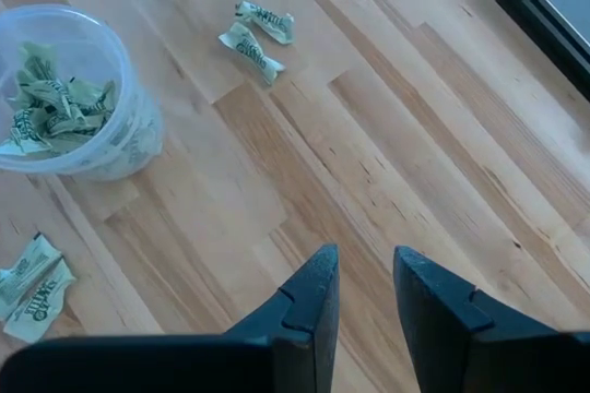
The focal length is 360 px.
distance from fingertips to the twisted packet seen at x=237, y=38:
0.271m
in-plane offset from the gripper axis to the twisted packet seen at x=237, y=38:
0.099m to the left, then 0.078m up
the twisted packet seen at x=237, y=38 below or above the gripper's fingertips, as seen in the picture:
above
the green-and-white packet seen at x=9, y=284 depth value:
0.261m
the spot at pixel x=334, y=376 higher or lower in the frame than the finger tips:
lower
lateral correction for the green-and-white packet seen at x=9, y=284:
0.256m to the left
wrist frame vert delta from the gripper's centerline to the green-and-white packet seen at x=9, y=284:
0.096m down
